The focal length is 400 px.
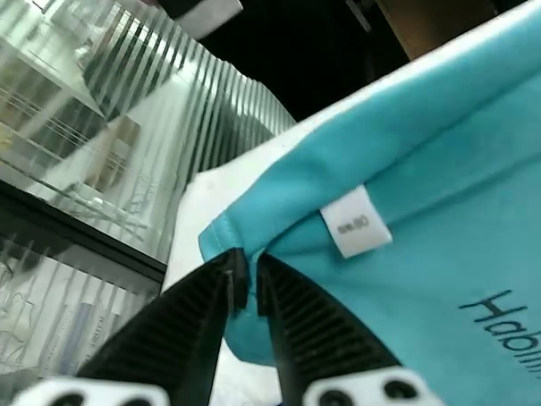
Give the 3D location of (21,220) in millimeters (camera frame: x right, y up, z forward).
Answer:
(-357, -25, 580)

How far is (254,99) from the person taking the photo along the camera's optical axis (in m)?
1.307

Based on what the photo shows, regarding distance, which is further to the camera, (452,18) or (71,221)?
(452,18)

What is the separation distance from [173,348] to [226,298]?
0.100ft

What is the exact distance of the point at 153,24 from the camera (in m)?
1.051

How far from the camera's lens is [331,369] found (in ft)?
0.269

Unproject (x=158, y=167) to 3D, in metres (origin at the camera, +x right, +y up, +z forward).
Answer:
(-0.245, 0.077, 0.885)

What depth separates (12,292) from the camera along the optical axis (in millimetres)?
556

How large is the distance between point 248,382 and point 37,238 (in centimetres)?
40.6

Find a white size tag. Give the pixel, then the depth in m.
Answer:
(356, 222), 0.134 m

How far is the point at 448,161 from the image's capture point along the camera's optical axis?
12.7cm

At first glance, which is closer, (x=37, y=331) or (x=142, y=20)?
(x=37, y=331)

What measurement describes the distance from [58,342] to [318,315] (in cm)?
60.1

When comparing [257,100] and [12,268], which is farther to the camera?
[257,100]

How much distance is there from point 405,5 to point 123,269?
1.275m

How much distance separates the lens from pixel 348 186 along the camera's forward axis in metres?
0.131

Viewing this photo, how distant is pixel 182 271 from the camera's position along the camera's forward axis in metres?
0.652

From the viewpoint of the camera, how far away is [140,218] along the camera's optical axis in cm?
79.9
